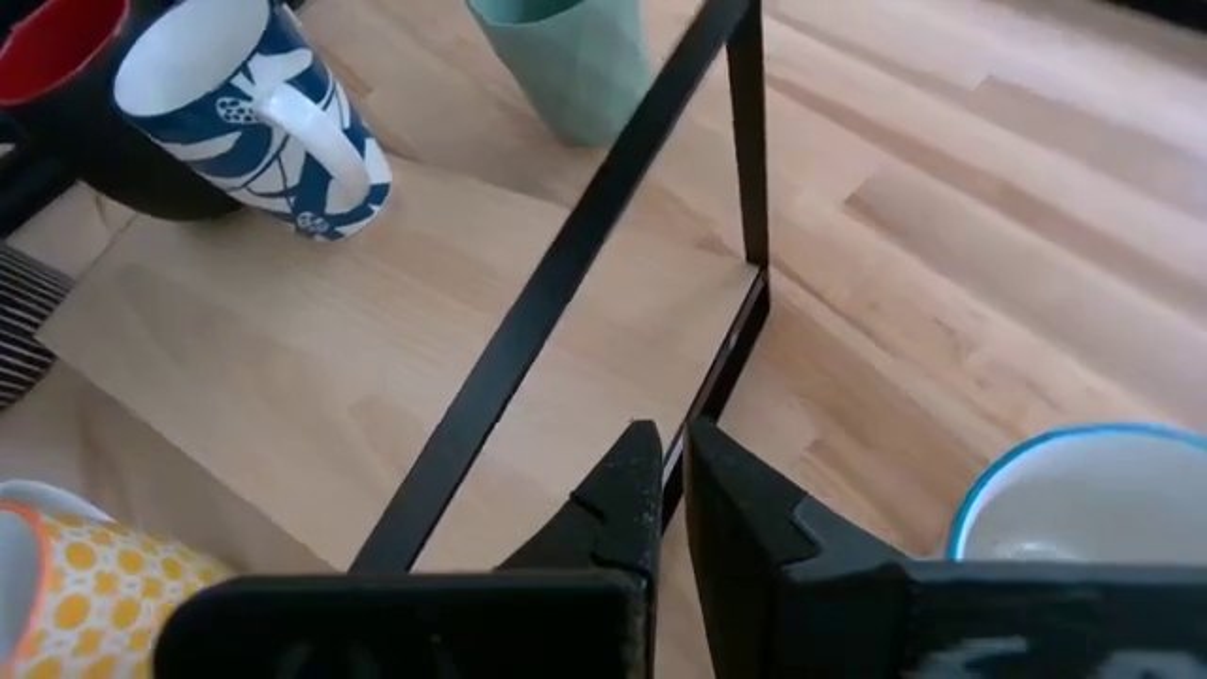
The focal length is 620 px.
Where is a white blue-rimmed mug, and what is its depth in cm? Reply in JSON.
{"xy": [229, 91], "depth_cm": 25.0}
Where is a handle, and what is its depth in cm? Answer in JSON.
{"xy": [287, 110], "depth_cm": 27.0}
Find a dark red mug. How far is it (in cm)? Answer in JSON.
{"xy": [65, 48], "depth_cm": 32.9}
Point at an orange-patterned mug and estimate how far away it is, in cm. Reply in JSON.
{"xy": [99, 578], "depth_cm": 24.0}
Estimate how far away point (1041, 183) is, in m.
0.30
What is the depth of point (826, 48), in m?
0.37
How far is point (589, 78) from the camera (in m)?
0.33
